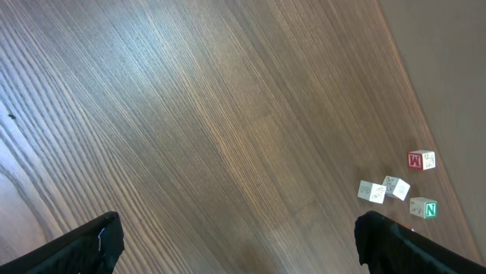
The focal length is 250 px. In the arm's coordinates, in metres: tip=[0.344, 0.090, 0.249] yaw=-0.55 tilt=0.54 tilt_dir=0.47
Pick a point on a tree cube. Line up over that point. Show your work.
Tree cube: at (397, 186)
Where the gripper would land: (187, 160)
Error right in the image ≈ 0.353 m
Error up in the image ≈ -0.050 m
Image right, in the arm's axes = (cos(yaw), sin(yaw)) = (cos(-0.55), sin(-0.55)) = (0.853, -0.523)
Image up, in the arm's axes = (-sin(yaw), cos(yaw)) = (0.523, 0.853)
Move = error right × image right + error up × image up = 0.353 × (0.853, -0.523) + (-0.050) × (0.523, 0.853) = (0.275, -0.227) m
Goal = tip + move = (0.344, 0.090) + (0.275, -0.227) = (0.619, -0.137) m
Distance to move = √(0.275² + (-0.227)²) = 0.357 m
Already lined up (within 0.02 m)? 0.357 ≥ 0.02, so no
